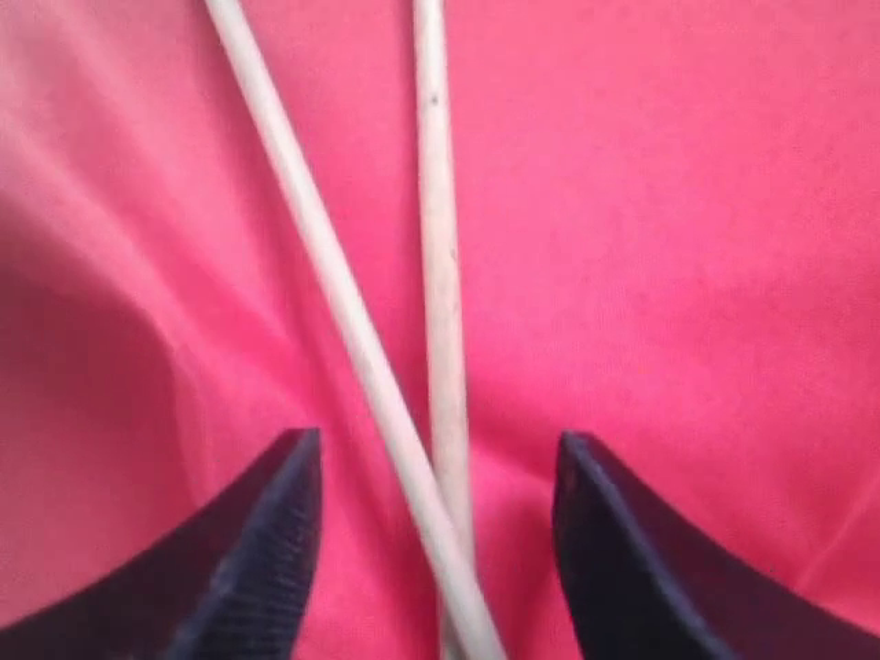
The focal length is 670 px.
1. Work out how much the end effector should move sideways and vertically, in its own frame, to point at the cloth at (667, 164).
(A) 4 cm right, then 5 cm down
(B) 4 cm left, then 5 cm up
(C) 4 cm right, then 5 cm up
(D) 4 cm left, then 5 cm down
C
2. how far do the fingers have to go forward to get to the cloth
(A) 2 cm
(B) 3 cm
B
